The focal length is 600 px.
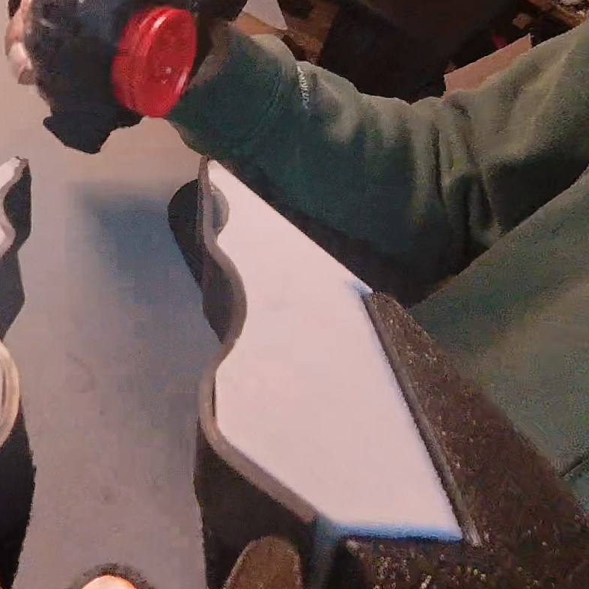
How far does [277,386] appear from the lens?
83 millimetres

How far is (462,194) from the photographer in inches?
16.12

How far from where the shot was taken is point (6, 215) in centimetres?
10.4

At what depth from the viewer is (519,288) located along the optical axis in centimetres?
33.7

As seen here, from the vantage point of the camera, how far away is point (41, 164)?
0.329 metres

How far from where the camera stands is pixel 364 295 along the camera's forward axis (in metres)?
0.102

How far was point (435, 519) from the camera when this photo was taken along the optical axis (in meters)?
0.073

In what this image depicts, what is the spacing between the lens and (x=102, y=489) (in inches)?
8.97
